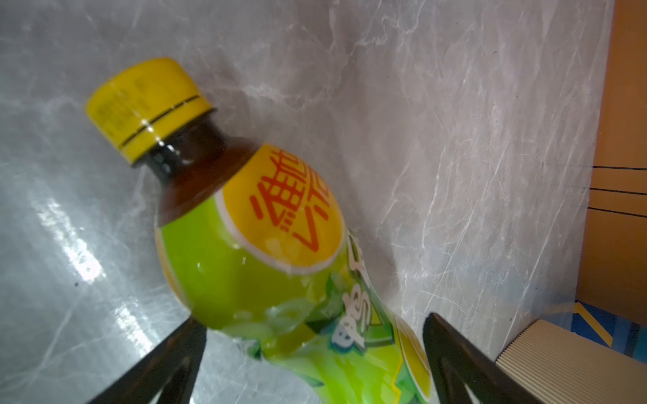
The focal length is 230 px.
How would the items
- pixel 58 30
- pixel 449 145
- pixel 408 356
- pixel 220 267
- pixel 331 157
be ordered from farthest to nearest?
pixel 449 145 > pixel 331 157 > pixel 408 356 > pixel 58 30 > pixel 220 267

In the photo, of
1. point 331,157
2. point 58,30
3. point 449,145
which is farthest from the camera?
point 449,145

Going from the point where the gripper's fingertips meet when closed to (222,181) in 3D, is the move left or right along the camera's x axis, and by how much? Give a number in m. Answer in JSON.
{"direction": "left", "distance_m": 0.026}

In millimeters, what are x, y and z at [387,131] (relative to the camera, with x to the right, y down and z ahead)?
(51, -45, 162)

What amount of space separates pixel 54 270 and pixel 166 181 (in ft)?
0.239

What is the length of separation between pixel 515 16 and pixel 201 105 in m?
0.288

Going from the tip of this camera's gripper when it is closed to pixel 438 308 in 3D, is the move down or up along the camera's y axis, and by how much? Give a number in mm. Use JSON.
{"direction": "down", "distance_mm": 55}

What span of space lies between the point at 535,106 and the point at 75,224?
39.4 centimetres

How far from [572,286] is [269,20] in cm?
65.8

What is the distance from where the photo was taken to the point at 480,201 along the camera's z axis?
0.234 m

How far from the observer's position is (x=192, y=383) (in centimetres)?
8.4

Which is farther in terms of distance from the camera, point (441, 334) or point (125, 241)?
point (125, 241)

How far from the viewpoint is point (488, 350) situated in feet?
1.010

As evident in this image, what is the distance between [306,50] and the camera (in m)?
0.126

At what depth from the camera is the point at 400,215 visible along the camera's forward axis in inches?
7.23

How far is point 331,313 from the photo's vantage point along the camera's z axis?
78mm

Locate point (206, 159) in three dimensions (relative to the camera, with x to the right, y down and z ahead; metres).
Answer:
(-0.035, -0.012, 0.072)

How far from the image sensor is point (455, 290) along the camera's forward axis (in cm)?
24.2

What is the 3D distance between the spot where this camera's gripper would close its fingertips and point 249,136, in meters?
0.092

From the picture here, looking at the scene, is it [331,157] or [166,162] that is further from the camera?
[331,157]

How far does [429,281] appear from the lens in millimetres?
218

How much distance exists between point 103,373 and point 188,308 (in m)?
0.089

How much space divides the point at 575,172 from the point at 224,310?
504 millimetres

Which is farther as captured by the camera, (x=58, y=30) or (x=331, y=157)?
(x=331, y=157)

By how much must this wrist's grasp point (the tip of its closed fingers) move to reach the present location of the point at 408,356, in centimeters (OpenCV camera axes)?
(4.9, 2.5, 2.2)

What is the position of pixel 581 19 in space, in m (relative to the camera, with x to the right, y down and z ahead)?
(0.312, -0.196, 0.265)

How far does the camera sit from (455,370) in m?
0.077
